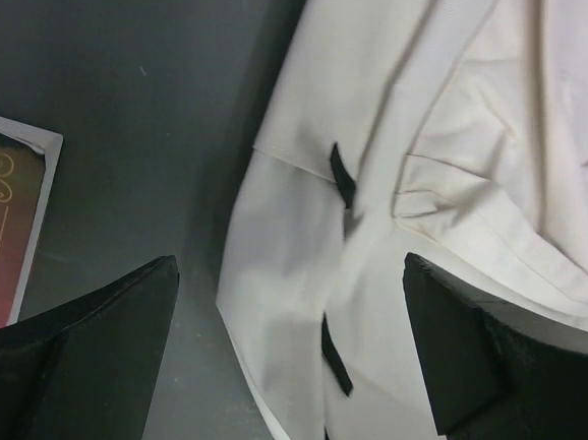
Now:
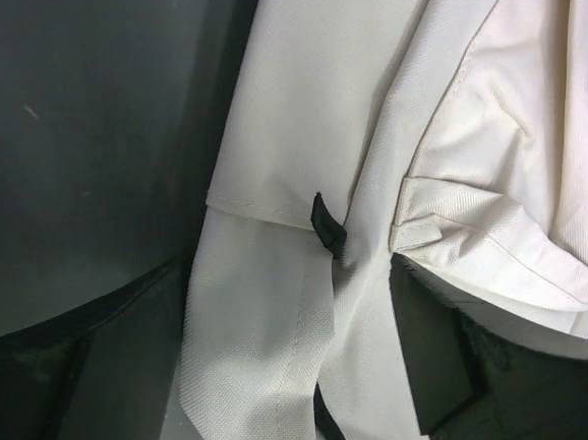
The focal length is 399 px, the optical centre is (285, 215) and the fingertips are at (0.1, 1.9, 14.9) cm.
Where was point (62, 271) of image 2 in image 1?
[143, 191]
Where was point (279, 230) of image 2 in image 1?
[306, 176]
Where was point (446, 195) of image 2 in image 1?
[441, 174]
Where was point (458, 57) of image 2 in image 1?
[450, 64]
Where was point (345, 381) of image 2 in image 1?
[349, 324]
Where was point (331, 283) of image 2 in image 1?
[341, 227]
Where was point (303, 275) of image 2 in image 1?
[321, 214]
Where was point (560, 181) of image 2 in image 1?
[544, 181]
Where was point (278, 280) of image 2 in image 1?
[302, 213]
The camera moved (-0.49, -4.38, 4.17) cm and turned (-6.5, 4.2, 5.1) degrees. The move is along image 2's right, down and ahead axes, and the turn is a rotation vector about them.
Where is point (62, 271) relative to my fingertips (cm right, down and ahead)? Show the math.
Match in image 1: (143, 191)
Lens distortion: small
Without the rotation = (143, 191) rotated by (6.5, -4.2, -5.1) degrees = (103, 158)
Parallax in y = 158 - 271 = -113 px
Pixels from centre = 158 - 215 = -57 px
Depth = (focal length * move down - pixels from centre * move ahead) / parallax = (399 * (-4.38) - (-57) * 4.17) / (-113) = (-1747.62 - (-237.69)) / (-113) = -1509.93 / (-113) = 13.4 cm
Right of the camera = (x - centre x) * depth / focal length = (62 - 285) * 13.4 / 399 = -7.5 cm
Down from the camera = (y - centre y) * depth / focal length = (271 - 215) * 13.4 / 399 = 1.9 cm
Offset = (right, down, depth) - fingertips = (-7.5, 1.9, 13.4) - (0.1, 1.9, 14.9) = (-7.6, 0.0, -1.5) cm
Between the fingers? no
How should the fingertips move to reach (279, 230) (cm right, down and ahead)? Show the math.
Match in image 1: (306, 176)
Lens distortion: small
Without the rotation = (306, 176) rotated by (6.5, -4.2, -5.1) degrees = (271, 129)
Parallax in y = 129 - 230 = -101 px
Pixels from centre = 129 - 215 = -86 px
Depth = (focal length * move down - pixels from centre * move ahead) / parallax = (399 * (-4.38) - (-86) * 4.17) / (-101) = (-1747.62 - (-358.62)) / (-101) = -1389 / (-101) = 13.8 cm
Right of the camera = (x - centre x) * depth / focal length = (279 - 285) * 13.8 / 399 = -0.2 cm
Down from the camera = (y - centre y) * depth / focal length = (230 - 215) * 13.8 / 399 = 0.5 cm
Offset = (right, down, depth) - fingertips = (-0.2, 0.5, 13.8) - (0.1, 1.9, 14.9) = (-0.3, -1.4, -1.1) cm
Between the fingers? maybe
